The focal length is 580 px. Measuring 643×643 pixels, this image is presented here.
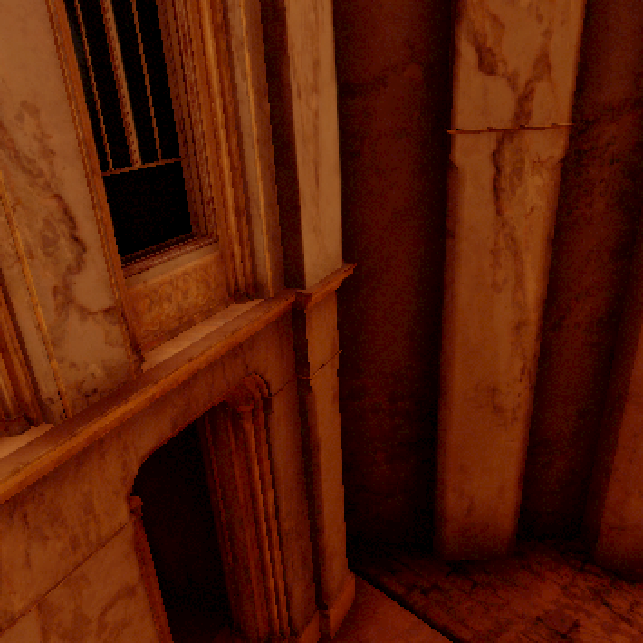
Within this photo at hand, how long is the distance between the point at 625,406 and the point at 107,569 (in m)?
6.17

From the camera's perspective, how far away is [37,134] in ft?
9.82

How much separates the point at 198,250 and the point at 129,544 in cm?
223

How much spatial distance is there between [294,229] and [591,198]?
3.65m

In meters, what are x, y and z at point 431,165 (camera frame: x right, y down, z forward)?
(1.21, -1.66, 6.58)

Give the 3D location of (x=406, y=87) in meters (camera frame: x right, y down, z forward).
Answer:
(0.89, -2.37, 6.32)

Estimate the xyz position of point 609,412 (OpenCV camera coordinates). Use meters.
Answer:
(3.75, 1.21, 7.43)

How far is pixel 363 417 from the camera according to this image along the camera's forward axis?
7.73 m

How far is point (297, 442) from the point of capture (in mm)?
5936

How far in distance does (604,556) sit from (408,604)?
2.86 m

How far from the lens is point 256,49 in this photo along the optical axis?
4600 millimetres

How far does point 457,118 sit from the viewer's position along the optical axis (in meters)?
6.09

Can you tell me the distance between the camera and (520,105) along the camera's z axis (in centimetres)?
600

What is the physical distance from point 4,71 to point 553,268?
233 inches

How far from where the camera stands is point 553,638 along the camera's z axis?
6.79 m

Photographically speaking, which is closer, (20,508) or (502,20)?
(20,508)

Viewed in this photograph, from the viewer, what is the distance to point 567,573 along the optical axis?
776 cm

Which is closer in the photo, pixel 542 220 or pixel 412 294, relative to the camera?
pixel 542 220

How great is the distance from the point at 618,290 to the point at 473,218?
2.14 meters

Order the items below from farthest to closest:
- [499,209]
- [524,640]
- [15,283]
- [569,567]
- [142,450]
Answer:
[569,567]
[524,640]
[499,209]
[142,450]
[15,283]

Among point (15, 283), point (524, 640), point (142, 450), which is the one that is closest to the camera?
point (15, 283)

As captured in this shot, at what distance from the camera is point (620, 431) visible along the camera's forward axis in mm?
7147

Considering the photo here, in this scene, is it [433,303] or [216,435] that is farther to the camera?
[433,303]
